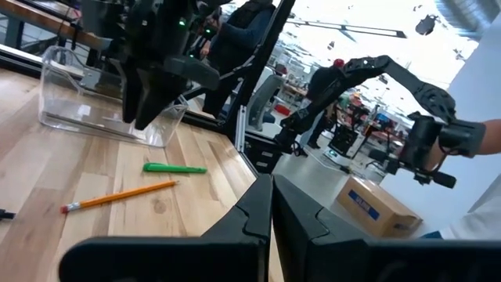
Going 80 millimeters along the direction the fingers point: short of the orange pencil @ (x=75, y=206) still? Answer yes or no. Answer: Yes
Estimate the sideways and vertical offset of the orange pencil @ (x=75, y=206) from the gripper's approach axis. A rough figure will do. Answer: Left by 23 centimeters, down by 12 centimeters
